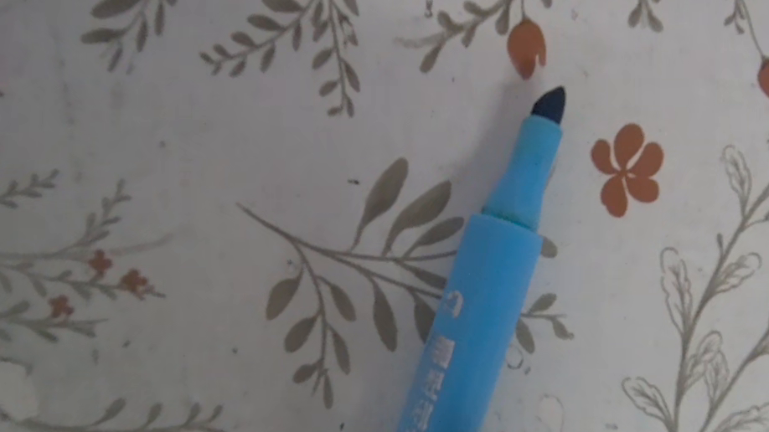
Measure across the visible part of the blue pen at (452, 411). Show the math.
True span ≈ 1.5 cm
Edges: (407, 396), (483, 422)
Apparent span = √((483 - 407)² + (422 - 396)²) = 80 px
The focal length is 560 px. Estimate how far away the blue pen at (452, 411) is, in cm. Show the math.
Depth = focal length · true span / apparent span = 560 · 1.5 / 80 = 10.5 cm
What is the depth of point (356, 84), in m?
0.109
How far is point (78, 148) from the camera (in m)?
0.103
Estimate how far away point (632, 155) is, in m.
0.118
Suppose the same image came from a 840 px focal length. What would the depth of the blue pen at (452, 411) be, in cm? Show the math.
Depth = focal length · true span / apparent span = 840 · 1.5 / 80 = 15.8 cm
